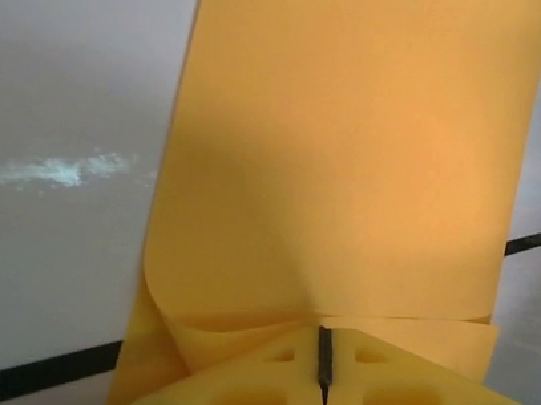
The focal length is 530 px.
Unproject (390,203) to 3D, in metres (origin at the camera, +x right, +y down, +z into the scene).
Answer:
(0.025, 0.000, 0.107)

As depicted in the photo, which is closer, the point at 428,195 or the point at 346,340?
the point at 346,340

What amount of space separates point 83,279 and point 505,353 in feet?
0.38

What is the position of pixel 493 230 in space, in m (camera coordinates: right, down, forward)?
(0.058, 0.007, 0.132)

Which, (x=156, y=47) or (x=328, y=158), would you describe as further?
(x=328, y=158)

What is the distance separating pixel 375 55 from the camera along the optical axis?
0.10m

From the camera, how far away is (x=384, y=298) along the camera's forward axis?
0.11 meters

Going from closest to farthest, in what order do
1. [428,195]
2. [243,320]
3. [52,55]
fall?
[52,55] → [243,320] → [428,195]

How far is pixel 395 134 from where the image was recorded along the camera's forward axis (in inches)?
4.18

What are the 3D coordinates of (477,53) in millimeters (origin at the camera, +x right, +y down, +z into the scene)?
(50, -36, 120)

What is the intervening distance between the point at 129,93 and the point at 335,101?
0.126 ft

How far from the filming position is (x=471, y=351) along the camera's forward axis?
13.0 centimetres

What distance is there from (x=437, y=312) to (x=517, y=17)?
0.08 meters

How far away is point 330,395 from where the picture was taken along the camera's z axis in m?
0.07

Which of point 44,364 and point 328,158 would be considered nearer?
point 44,364

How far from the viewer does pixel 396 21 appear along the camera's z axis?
0.10 metres

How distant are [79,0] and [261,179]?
0.124 ft

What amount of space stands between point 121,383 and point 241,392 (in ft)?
0.06

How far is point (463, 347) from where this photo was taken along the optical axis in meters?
0.13

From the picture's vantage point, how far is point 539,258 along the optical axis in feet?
0.49

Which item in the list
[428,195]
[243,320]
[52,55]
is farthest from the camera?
[428,195]

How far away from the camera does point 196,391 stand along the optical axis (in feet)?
0.24

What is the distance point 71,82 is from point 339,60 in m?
0.05
